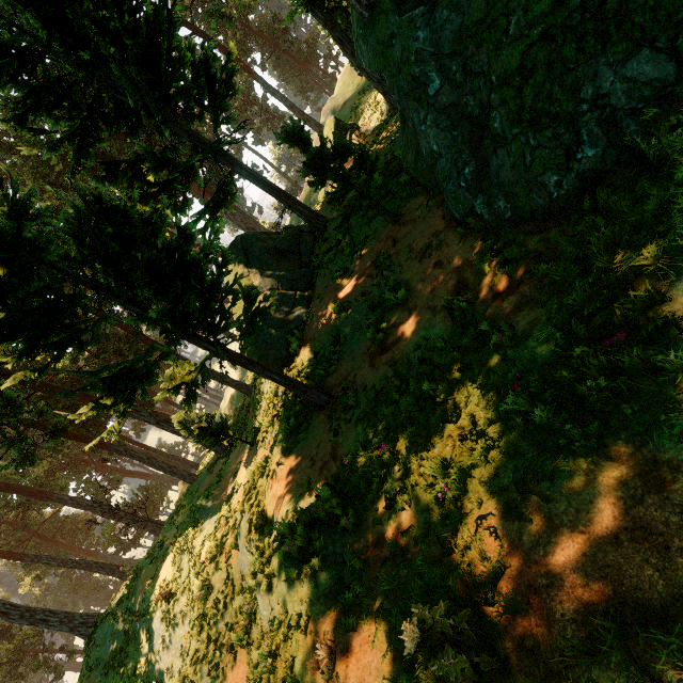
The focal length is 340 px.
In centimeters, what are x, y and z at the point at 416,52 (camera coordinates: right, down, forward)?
(141, -540, 639)

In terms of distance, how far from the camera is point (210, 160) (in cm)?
1225

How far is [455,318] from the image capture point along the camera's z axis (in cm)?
589

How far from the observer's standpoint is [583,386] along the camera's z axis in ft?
11.0

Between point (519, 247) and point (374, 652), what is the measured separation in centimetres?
566

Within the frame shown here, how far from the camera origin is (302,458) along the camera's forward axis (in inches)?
318

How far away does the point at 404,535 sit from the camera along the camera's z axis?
446 cm

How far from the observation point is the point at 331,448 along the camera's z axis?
24.3 ft

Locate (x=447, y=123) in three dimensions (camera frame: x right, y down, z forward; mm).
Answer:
(1986, -4082, 6387)

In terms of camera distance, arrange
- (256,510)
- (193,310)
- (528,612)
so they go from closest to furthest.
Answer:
(528,612) → (193,310) → (256,510)

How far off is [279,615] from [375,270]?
7479 mm

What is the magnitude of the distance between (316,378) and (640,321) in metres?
6.97

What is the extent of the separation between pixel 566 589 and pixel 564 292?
294 centimetres

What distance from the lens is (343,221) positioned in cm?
919

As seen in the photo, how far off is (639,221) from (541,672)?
3.97m

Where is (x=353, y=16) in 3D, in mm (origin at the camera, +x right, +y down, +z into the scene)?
(313, -8296, 8719)

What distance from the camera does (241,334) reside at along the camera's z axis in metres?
8.22

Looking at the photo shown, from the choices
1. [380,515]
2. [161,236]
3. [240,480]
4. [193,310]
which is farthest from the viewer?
[240,480]

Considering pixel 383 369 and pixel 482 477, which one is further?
pixel 383 369

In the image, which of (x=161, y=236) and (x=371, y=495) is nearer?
(x=371, y=495)

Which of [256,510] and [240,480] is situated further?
[240,480]

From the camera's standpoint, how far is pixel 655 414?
9.50 feet

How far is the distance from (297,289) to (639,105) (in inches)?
399
